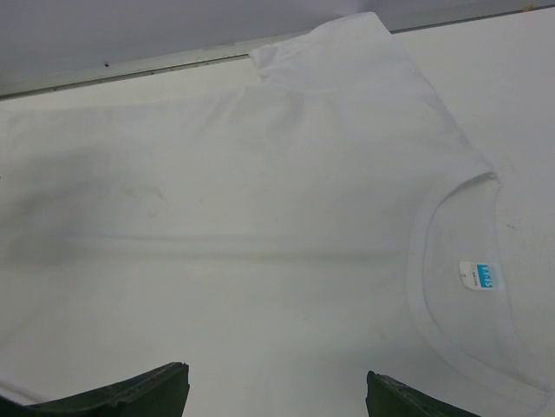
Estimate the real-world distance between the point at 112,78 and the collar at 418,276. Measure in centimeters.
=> 39.5
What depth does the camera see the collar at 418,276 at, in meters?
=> 0.298
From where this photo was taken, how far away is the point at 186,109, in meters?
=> 0.370
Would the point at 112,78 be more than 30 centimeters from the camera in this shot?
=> yes
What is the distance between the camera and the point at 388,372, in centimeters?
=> 28.3
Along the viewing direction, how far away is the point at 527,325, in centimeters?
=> 27.7
